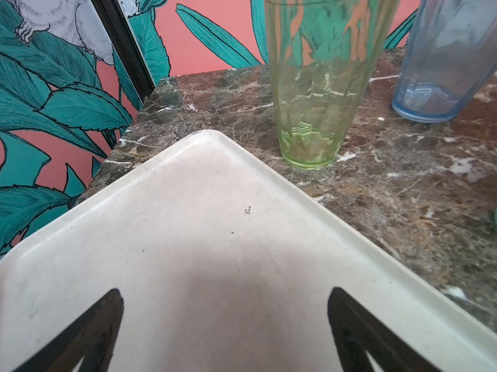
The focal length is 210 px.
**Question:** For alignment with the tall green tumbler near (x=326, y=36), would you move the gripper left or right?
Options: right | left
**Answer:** right

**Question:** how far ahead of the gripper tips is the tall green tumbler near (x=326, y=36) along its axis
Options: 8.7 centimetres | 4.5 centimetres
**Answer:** 8.7 centimetres

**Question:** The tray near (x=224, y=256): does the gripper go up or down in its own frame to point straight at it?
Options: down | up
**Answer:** down

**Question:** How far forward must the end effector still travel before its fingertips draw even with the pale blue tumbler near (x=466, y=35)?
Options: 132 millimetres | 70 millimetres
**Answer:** 132 millimetres

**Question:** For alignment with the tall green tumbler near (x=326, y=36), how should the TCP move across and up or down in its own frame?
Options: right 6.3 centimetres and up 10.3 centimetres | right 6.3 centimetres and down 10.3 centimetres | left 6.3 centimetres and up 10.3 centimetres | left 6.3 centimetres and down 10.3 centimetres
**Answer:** right 6.3 centimetres and up 10.3 centimetres

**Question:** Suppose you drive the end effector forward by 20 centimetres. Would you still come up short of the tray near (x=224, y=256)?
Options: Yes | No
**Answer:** No

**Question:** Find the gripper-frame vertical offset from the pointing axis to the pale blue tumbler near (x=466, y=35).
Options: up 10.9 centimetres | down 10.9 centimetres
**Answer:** up 10.9 centimetres

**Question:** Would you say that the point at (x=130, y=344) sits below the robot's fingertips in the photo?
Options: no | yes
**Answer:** yes

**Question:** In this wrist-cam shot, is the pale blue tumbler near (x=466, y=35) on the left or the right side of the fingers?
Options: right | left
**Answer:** right

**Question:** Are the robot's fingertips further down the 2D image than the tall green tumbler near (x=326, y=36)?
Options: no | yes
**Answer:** yes

